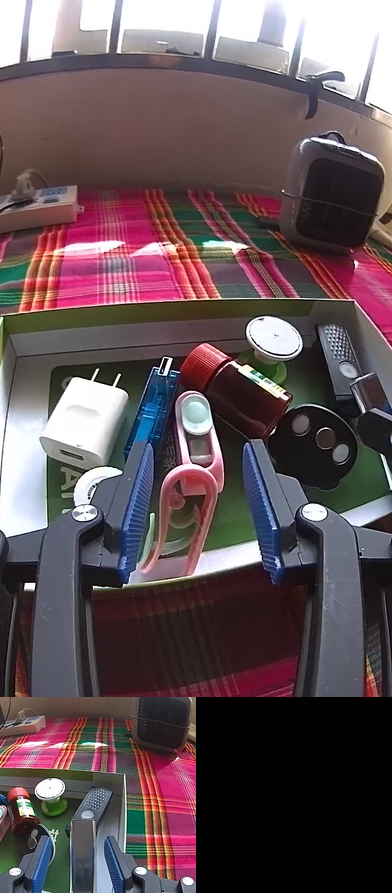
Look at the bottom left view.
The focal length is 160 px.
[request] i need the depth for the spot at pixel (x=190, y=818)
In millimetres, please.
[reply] 188 mm
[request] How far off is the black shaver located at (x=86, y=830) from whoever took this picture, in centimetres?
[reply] 13.5 cm
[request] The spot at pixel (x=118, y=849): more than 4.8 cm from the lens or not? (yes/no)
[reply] yes
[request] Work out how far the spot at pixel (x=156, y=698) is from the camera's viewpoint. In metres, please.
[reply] 0.243 m
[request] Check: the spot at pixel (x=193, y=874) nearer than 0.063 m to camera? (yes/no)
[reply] no
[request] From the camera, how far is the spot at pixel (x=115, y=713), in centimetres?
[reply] 45.8 cm
